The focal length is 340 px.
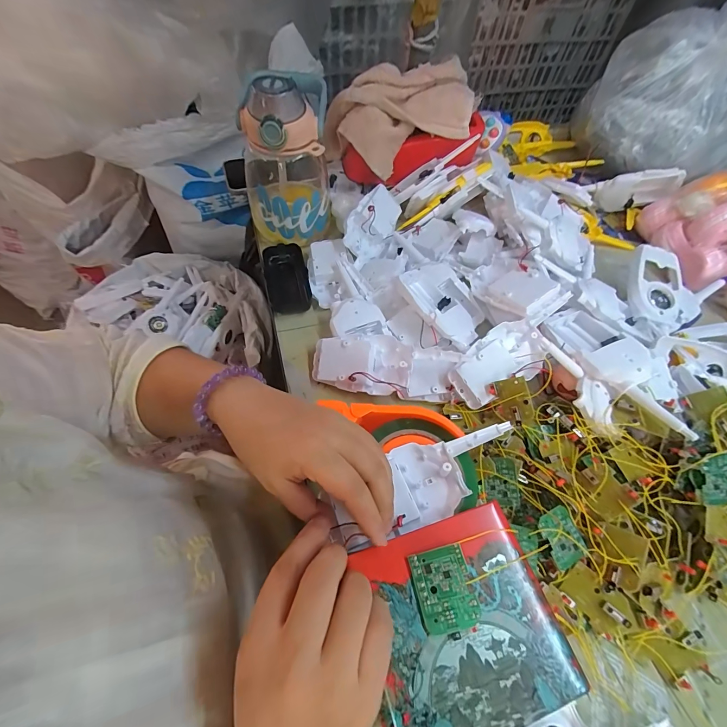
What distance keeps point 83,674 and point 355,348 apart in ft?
0.961

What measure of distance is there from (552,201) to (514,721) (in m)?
0.553

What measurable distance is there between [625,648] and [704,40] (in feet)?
2.537

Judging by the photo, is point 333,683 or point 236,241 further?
point 236,241

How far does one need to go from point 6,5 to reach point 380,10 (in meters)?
0.636

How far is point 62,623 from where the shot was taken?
0.571 feet

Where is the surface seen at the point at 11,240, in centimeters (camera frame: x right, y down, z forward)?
(-112.5, -39.2, 109.6)

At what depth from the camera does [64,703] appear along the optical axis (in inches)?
6.44

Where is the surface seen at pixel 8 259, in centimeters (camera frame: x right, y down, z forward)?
(-119.5, -35.0, 115.8)

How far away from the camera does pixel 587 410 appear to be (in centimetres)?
32.7

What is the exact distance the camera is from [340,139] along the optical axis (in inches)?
20.07

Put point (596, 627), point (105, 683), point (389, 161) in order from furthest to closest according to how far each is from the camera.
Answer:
point (389, 161), point (596, 627), point (105, 683)

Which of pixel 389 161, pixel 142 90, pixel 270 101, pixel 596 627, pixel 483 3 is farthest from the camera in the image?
pixel 483 3

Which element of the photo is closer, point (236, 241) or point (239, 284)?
point (239, 284)

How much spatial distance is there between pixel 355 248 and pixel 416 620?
0.397 m

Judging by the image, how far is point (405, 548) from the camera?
226mm

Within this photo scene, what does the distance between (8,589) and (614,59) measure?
89.9cm

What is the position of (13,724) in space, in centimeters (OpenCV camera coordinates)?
(-15.1, 15.5, 14.8)

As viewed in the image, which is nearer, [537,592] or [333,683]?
[333,683]

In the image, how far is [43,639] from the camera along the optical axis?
0.166m

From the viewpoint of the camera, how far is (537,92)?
113.2cm

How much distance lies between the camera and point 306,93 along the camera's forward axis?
44.1cm

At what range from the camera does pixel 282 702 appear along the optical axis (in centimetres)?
15.4
